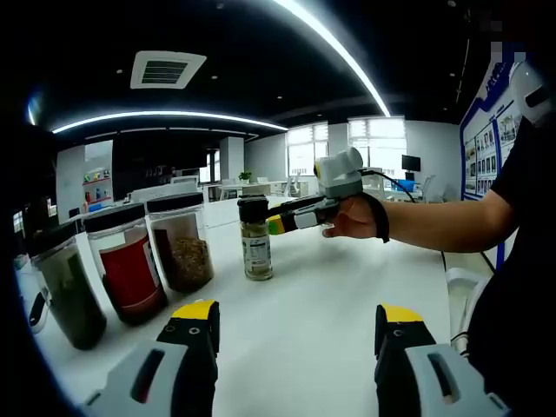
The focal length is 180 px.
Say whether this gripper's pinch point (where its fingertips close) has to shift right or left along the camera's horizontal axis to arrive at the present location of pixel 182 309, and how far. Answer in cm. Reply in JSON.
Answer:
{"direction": "left", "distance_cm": 6.2}

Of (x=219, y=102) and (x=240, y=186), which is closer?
(x=219, y=102)

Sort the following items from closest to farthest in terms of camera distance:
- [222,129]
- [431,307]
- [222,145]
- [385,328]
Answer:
[385,328]
[431,307]
[222,129]
[222,145]

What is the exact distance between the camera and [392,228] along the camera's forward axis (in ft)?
0.89

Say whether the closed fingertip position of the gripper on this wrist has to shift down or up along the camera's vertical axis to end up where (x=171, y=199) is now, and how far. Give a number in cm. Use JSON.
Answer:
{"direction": "up", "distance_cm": 7.6}

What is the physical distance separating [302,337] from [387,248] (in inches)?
10.39

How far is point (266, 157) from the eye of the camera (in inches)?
242.21

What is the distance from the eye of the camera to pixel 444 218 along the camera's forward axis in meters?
0.23

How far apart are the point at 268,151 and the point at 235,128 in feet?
4.73

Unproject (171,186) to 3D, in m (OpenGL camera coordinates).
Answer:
(-0.745, 0.220, -0.950)

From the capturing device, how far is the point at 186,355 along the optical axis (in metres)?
0.05

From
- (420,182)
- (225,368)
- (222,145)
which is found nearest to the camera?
(225,368)

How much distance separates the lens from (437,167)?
318.3 centimetres

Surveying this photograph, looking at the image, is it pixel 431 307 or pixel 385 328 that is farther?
pixel 431 307

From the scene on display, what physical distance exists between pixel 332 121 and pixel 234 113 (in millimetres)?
2622

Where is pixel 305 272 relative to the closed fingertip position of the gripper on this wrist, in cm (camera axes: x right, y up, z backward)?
(2.3, -2.2, -13.3)

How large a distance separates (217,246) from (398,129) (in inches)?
190.19

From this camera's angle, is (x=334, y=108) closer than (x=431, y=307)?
No

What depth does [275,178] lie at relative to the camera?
608.1 cm

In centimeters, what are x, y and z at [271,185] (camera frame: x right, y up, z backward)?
(-47.4, 85.9, -428.5)

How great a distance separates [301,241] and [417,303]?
260 millimetres

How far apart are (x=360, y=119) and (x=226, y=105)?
331.8 centimetres

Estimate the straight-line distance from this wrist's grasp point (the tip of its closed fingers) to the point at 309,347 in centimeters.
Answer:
5.8

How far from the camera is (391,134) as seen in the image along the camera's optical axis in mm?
3689

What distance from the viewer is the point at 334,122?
14.517 feet

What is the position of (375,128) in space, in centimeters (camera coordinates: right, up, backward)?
(213.6, 237.3, -386.8)

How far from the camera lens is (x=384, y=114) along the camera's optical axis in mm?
3423
